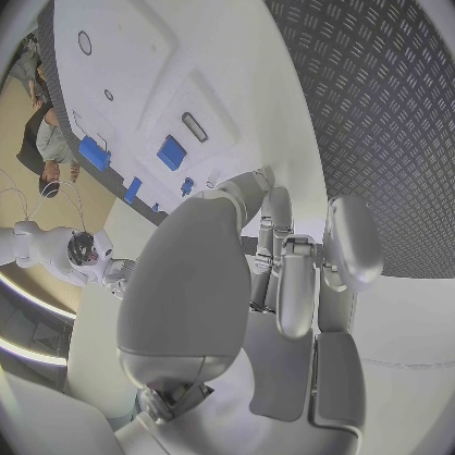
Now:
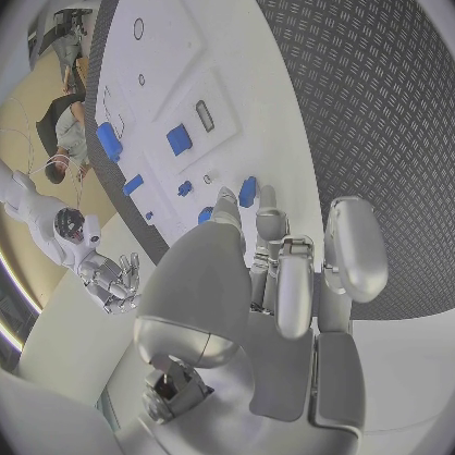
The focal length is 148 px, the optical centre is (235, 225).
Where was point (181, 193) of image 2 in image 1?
[184, 192]
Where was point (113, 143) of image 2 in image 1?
[100, 154]
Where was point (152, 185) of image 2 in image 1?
[153, 184]
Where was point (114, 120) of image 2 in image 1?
[94, 136]
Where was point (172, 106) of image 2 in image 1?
[153, 115]
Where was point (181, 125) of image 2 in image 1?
[169, 137]
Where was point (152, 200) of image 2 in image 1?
[156, 195]
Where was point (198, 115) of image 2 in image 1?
[187, 127]
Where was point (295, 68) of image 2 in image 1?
[304, 63]
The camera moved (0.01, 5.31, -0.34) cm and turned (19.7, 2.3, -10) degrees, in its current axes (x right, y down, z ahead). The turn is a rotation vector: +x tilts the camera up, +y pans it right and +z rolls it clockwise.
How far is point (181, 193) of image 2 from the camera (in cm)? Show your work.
Same point in image 1: (184, 192)
Lens distortion: too large to triangulate
Estimated depth ≈ 19.0 cm
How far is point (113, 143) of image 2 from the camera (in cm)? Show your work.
Same point in image 1: (100, 154)
Lens distortion: too large to triangulate
Estimated depth ≈ 21.2 cm
